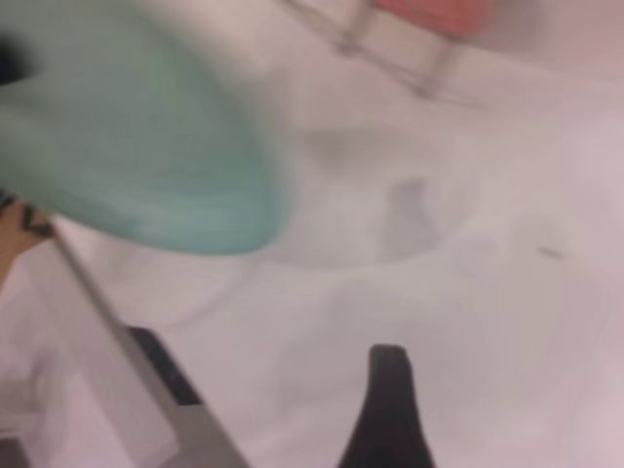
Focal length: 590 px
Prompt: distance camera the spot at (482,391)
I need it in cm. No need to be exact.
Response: 33

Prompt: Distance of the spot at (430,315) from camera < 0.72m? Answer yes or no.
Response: Yes

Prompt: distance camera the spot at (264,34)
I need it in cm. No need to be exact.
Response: 49

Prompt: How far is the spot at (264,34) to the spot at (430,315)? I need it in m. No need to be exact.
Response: 0.28

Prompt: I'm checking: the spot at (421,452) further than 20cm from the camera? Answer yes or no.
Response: No

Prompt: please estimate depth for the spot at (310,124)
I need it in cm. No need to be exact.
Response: 45

